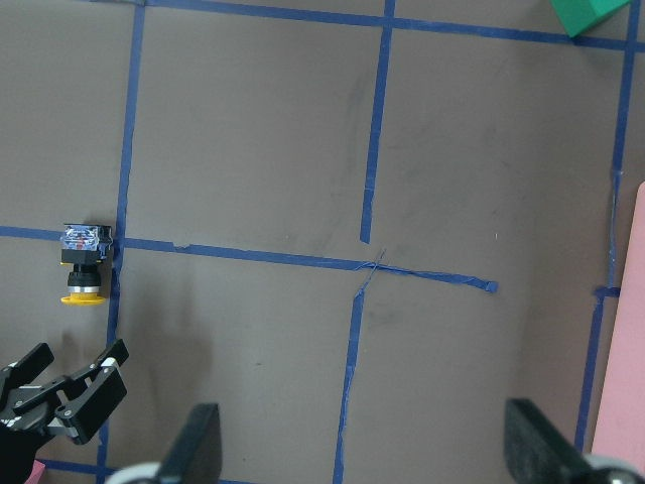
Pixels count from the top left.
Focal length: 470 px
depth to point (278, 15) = 44.9 cm
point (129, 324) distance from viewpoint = 46.8 cm
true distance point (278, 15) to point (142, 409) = 41.2 cm
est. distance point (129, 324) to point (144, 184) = 14.1 cm
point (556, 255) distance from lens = 45.5 cm
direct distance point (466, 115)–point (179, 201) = 29.0 cm
